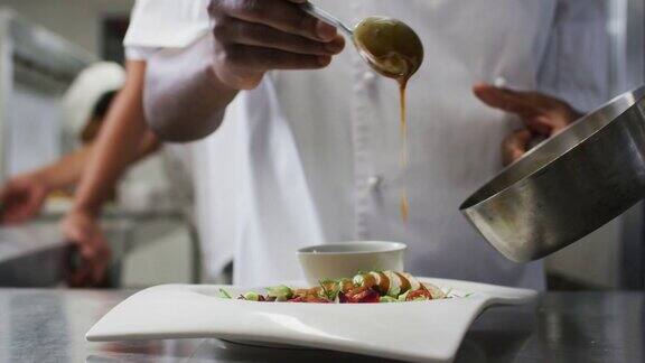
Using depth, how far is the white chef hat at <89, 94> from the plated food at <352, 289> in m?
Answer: about 1.85 m
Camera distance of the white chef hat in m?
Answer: about 2.75 m
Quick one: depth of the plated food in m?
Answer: about 1.02 m
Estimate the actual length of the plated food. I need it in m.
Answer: about 0.20 m
